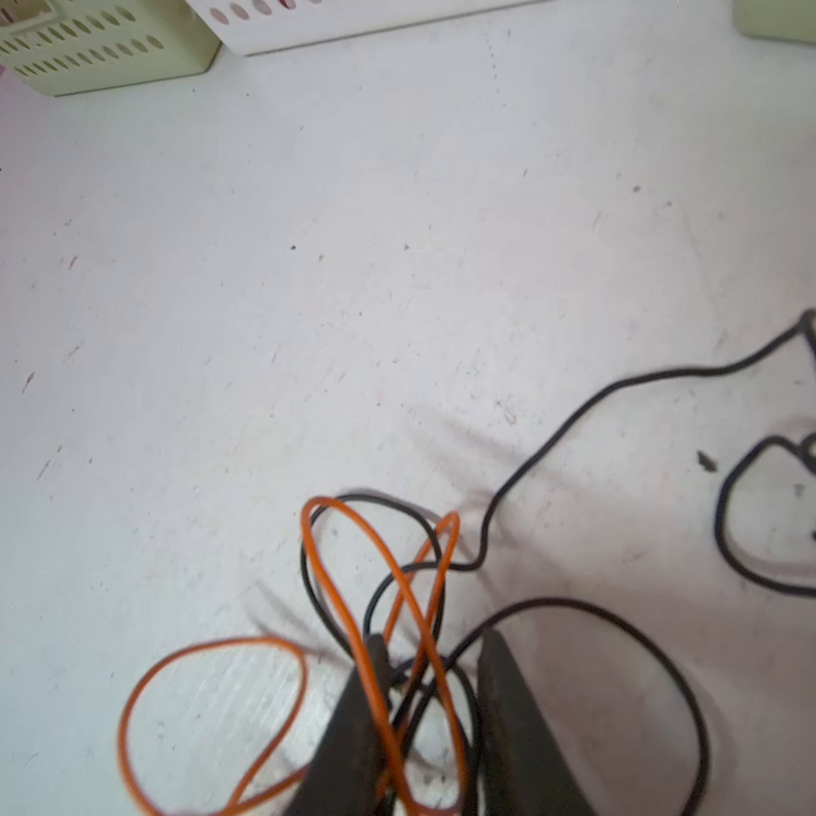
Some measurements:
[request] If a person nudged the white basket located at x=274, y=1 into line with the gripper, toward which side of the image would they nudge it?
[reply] right
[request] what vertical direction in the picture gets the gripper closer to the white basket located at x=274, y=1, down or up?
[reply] up
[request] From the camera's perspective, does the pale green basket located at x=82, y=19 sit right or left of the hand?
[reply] left
